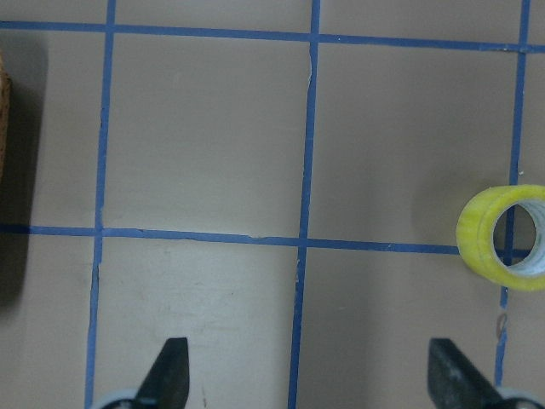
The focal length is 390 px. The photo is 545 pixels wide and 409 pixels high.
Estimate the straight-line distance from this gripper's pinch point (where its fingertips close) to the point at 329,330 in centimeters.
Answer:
32.0

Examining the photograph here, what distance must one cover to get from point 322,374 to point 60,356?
309 millimetres

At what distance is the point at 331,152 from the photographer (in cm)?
46.0

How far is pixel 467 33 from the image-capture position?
0.458 meters

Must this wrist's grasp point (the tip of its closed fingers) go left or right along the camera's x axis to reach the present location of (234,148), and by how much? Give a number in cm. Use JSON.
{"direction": "left", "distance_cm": 5.9}

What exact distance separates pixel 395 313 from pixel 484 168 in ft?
0.654

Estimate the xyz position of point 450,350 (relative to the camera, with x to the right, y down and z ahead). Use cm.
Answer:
(5.8, 4.8, 13.2)

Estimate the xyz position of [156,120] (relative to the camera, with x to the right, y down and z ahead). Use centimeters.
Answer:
(-13.8, -10.0, 46.0)

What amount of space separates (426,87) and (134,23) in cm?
34.6

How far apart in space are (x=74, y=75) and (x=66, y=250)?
0.204m

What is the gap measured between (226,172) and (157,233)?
0.352ft

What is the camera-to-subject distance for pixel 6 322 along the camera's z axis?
46.3cm

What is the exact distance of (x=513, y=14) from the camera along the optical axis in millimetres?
457

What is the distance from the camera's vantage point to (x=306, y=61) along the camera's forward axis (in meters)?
0.458

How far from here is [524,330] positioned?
46.5cm

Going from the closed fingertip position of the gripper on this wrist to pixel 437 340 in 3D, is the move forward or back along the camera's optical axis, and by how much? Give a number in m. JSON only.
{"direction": "back", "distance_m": 0.020}

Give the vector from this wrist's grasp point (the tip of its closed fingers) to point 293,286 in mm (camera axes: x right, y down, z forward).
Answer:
(9, 37, 302)

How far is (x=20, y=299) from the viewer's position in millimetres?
463

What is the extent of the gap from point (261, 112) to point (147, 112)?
132 millimetres

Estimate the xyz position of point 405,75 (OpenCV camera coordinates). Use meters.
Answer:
(0.152, -0.152, 0.459)

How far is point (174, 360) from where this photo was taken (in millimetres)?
129

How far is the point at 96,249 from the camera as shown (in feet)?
1.515
